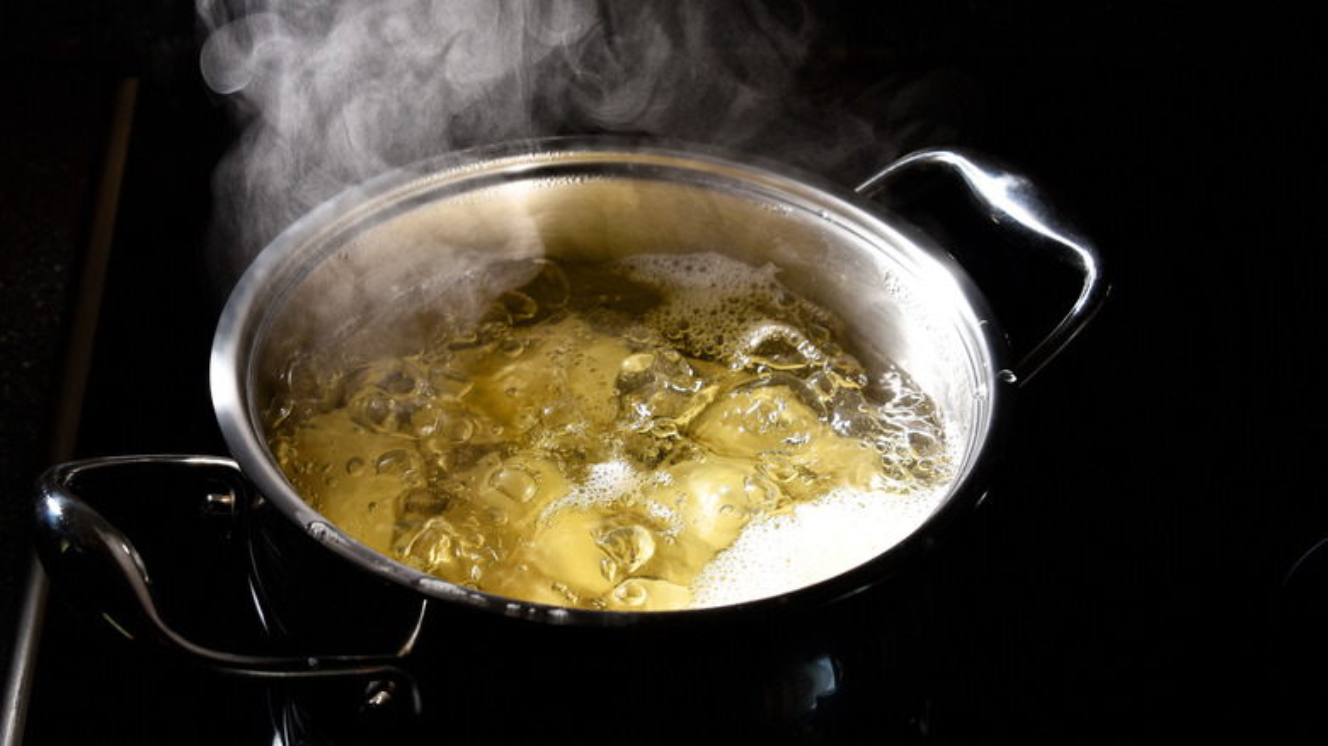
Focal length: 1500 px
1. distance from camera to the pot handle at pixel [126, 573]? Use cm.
35.7 cm
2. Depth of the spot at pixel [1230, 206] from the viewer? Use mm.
590 mm
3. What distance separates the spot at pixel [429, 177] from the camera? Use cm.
48.9 cm
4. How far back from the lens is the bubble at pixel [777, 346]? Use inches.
20.9 in
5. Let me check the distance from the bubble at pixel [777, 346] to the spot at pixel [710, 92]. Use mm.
225 mm
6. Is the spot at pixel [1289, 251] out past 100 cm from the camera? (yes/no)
no
